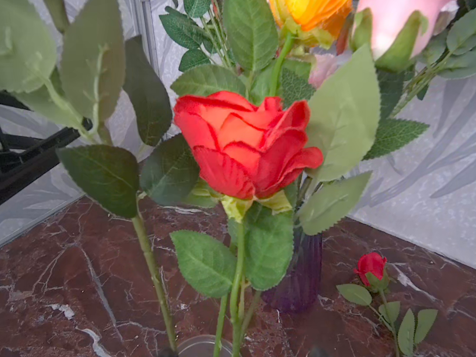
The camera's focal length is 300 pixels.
Would a 30 mm slot accommodate the flowers seen at 246,146 widthwise? Answer in JSON.
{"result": false}
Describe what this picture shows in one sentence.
A red rose stands among green leaves and other yellow and pink flowers on a dark reddish-brown marbled surface, with a smaller red rose lying to the right and a pale patterned wall behind.
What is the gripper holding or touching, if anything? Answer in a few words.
Nothing; no gripper is visible
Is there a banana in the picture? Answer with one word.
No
